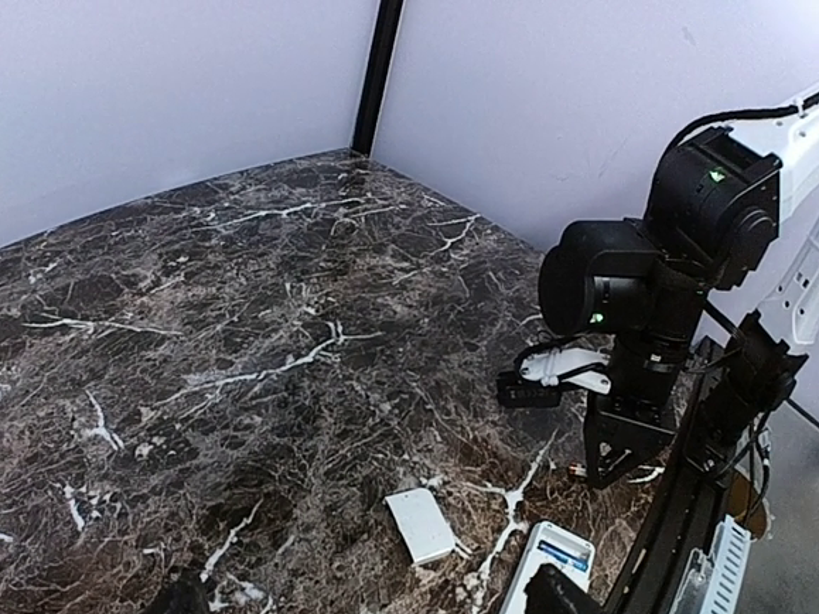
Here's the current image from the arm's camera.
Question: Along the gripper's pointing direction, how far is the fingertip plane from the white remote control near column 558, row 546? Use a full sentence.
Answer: The forward offset of the white remote control near column 558, row 546 from the gripper's fingertips along the gripper's pointing direction is 0.168 meters.

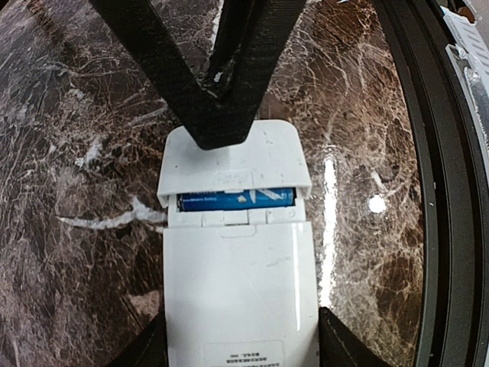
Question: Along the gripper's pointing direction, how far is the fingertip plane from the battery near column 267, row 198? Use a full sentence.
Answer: The forward offset of the battery near column 267, row 198 from the gripper's fingertips along the gripper's pointing direction is 0.023 meters.

